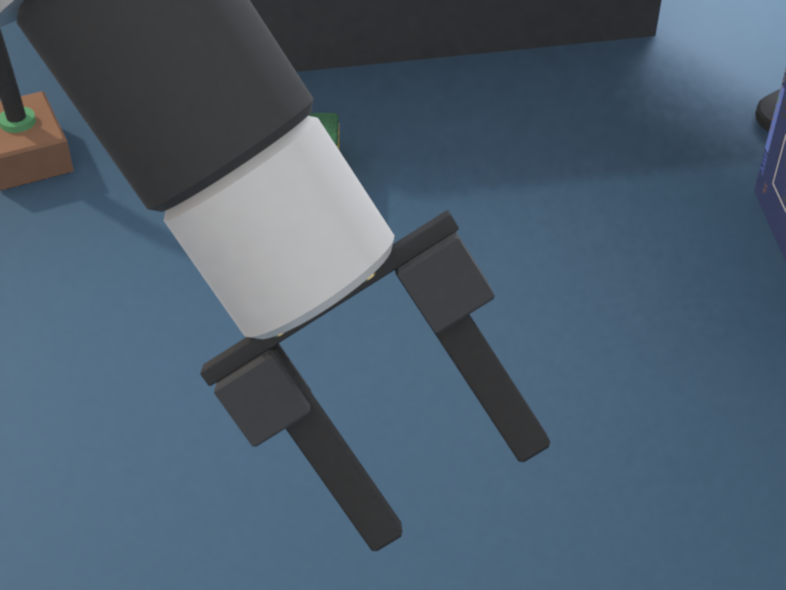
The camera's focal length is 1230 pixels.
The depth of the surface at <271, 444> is twenty-six inches.
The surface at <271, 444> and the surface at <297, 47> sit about fifteen inches from each other.
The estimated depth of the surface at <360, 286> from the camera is sixteen inches.
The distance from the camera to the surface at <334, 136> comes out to thirty-three inches.
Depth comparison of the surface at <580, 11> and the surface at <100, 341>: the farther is the surface at <580, 11>.
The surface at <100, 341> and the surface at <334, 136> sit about eight inches from each other.
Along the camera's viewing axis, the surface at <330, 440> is sixteen inches out.
